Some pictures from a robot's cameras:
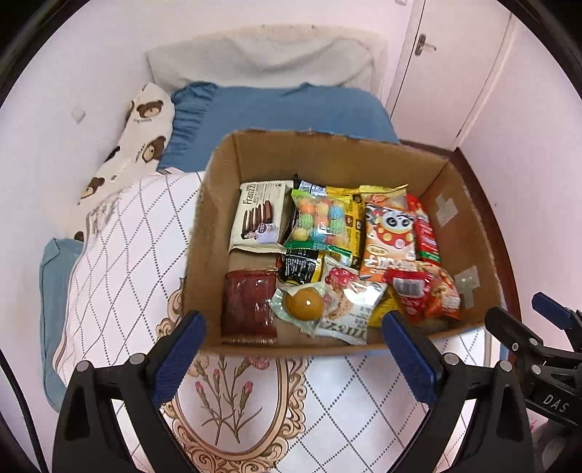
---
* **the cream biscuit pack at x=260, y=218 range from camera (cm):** 27.9
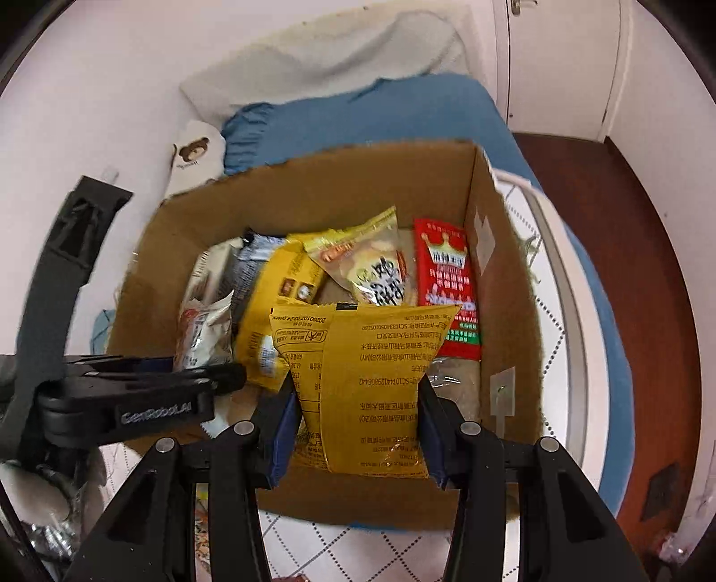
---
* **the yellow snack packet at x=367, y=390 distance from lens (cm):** 9.9
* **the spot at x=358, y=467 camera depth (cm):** 9.8
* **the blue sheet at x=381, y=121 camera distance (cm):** 90.4
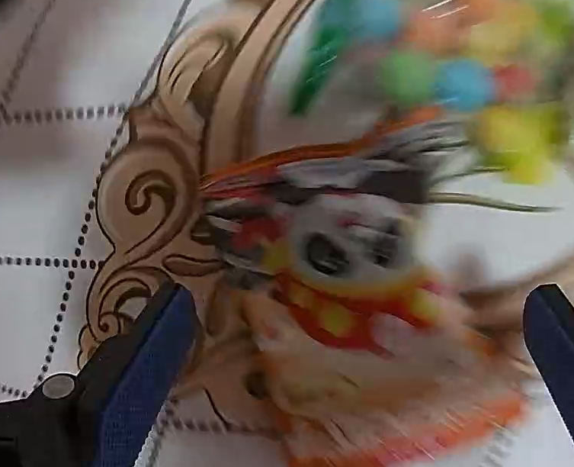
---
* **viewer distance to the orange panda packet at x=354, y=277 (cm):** 15.1
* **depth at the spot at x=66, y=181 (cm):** 17.0
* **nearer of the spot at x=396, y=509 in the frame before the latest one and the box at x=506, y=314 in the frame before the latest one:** spot at x=396, y=509 in the frame before the latest one
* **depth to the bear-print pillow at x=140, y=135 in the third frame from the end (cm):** 84.5
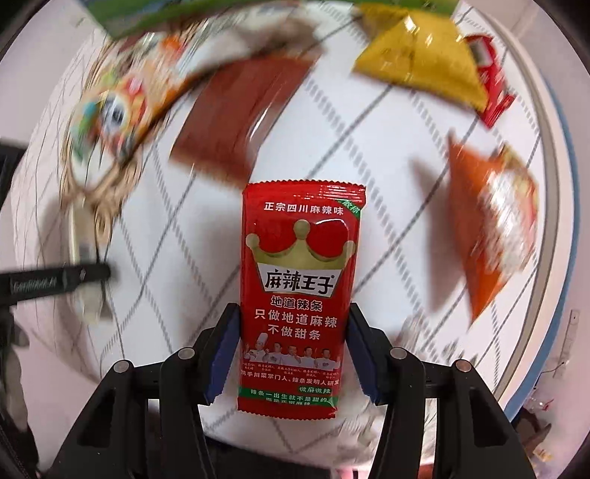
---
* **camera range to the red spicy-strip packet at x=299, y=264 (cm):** 9.4
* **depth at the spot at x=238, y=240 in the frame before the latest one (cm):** 15.9
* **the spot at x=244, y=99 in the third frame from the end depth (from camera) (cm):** 112.0
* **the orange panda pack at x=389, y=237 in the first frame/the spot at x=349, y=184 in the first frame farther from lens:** spot at x=349, y=184 in the first frame
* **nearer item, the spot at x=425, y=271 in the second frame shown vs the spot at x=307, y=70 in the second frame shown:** spot at x=425, y=271 in the second frame shown
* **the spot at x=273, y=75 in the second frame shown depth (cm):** 100.9
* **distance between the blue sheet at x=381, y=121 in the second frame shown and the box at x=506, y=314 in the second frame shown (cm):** 103.0
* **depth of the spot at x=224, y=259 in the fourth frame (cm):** 14.5
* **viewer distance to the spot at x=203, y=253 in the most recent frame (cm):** 14.8
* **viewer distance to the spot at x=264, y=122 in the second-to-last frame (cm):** 15.9
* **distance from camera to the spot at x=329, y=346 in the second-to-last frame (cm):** 15.4
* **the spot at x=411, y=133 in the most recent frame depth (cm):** 13.1
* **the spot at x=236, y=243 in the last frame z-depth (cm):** 14.6
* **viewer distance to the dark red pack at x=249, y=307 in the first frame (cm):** 25.1
